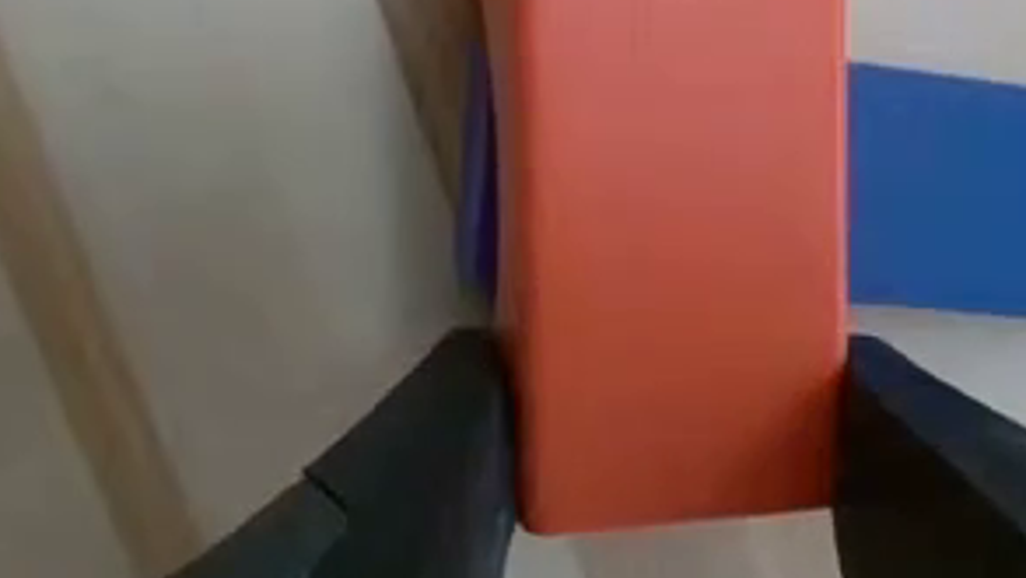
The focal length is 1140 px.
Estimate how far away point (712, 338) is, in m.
0.095
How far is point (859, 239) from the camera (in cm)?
11.1
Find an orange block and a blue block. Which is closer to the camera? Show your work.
Orange block: pixel (670, 148), depth ≈ 9.4 cm
Blue block: pixel (1006, 197), depth ≈ 11.5 cm
Compare the depths: 9.4 < 11.5
Closer to the camera: orange block
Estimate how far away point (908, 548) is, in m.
0.081
